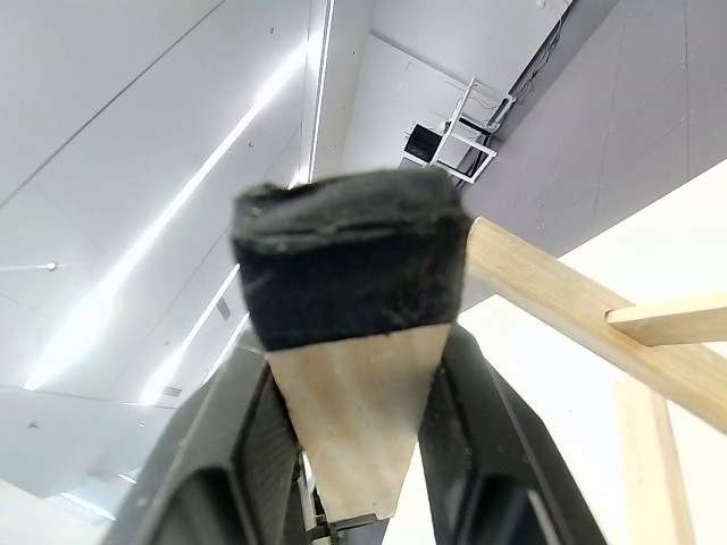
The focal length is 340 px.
Q1. In this picture, how far from the camera is the spot at (693,501), in centimeters?
A1. roughly 22.8 cm

Q2. In this picture, how far from the camera is the spot at (637,480), in centimeters?
A2. roughly 27.0 cm

Q3. In this picture, how far from the camera is the spot at (299,434), in centimeters?
A3. roughly 7.7 cm

Q4. In this picture, how far from the camera is the spot at (358,508), in centimeters?
A4. roughly 11.2 cm

